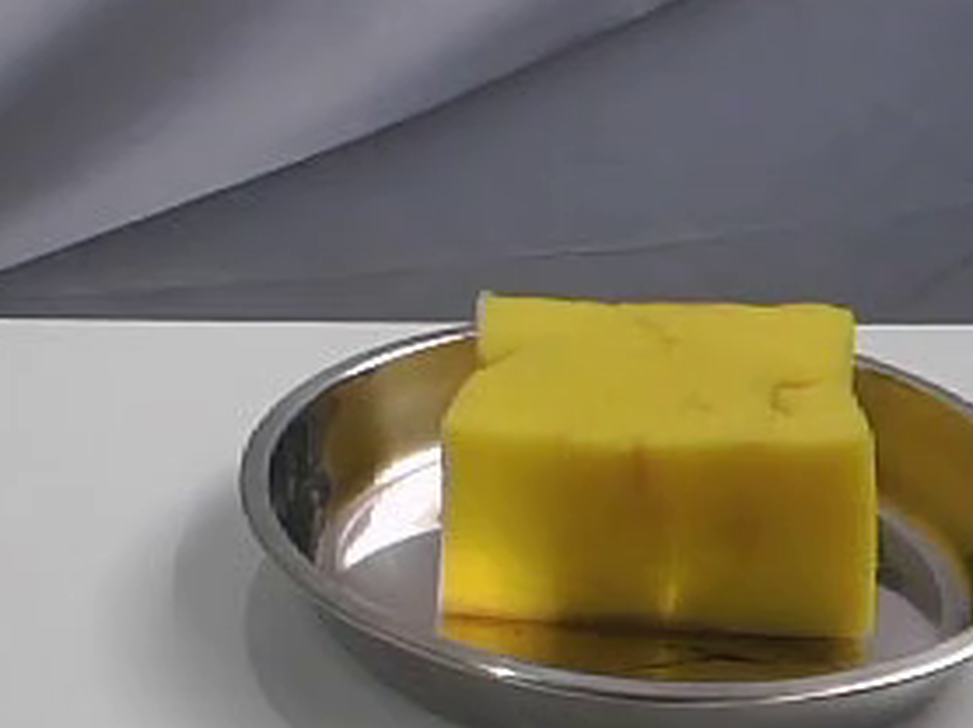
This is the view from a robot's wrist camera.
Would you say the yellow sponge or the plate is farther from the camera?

The plate

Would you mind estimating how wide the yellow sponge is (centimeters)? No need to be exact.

11 cm

